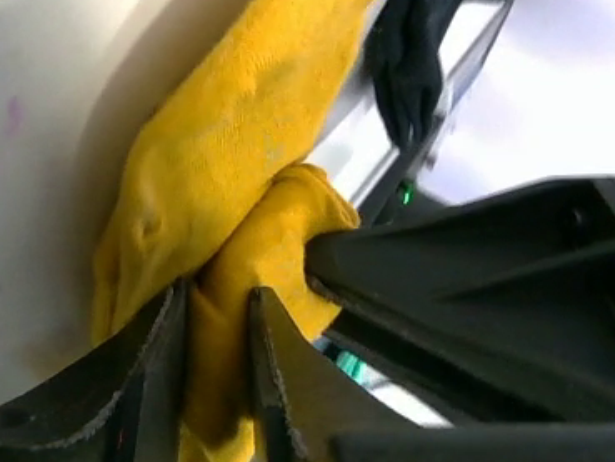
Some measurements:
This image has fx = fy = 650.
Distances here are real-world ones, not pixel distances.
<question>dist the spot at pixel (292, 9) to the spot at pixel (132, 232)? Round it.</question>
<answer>5 centimeters</answer>
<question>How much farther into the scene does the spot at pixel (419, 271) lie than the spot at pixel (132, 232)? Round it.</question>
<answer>6 centimeters</answer>
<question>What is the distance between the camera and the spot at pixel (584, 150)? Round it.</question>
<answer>66 centimeters</answer>
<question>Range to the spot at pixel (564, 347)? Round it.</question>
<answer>15 centimeters</answer>
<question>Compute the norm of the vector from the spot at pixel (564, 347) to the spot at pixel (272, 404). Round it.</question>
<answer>10 centimeters</answer>
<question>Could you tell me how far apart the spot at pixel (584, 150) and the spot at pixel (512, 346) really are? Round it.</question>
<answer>56 centimeters</answer>
